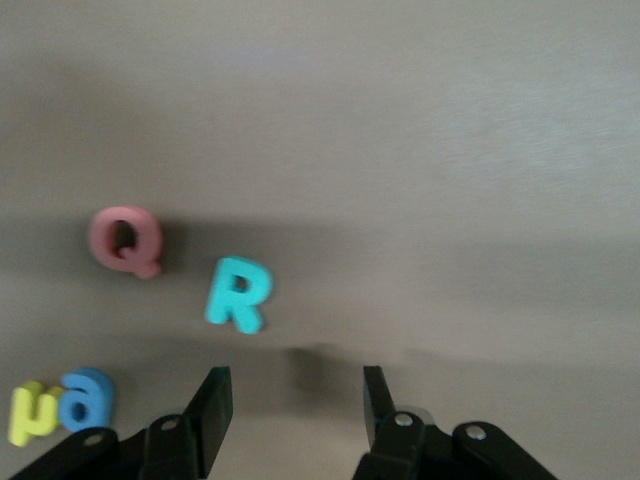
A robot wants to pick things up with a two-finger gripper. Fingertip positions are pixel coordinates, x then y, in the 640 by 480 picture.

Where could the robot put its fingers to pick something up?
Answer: [[117, 186], [144, 299]]

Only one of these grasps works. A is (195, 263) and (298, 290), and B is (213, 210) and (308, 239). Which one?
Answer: A

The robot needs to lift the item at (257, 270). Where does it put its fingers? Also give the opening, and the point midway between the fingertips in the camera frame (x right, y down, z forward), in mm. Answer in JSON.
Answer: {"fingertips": [[197, 278], [289, 306]], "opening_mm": 48, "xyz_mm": [-39, 25, 190]}

